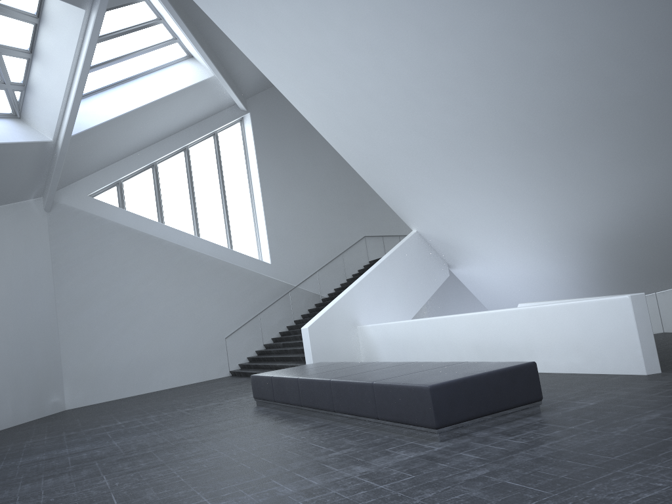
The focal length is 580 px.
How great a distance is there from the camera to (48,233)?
16.5 metres

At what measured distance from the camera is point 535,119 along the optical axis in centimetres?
984

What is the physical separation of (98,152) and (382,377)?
43.3 ft

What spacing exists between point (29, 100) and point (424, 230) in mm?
11319

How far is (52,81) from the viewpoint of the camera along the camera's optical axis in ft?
46.2

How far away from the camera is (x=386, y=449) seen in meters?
5.86

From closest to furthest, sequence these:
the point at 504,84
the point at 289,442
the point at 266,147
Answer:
1. the point at 289,442
2. the point at 504,84
3. the point at 266,147

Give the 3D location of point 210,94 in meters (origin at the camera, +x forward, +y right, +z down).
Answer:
(19.82, -4.26, -5.37)

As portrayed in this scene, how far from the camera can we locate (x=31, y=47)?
13.7m

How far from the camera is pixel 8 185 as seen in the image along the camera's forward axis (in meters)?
14.4

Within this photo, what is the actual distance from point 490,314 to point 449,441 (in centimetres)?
505

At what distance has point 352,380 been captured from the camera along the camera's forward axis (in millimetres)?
7358

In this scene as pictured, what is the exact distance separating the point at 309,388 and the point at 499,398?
3167 millimetres

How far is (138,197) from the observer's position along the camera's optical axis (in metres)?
19.2

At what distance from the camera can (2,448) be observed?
33.5 ft

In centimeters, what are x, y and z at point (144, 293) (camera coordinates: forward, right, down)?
(1806, -596, 127)

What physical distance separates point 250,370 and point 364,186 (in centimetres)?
1075

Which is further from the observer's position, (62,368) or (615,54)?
(62,368)

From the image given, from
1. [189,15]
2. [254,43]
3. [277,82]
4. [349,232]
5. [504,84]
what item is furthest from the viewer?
[349,232]

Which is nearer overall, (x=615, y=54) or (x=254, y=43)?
(x=615, y=54)

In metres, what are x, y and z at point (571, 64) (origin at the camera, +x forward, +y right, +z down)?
(8.25, 3.34, -2.66)

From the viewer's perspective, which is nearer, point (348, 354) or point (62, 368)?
point (348, 354)

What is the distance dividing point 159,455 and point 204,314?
478 inches
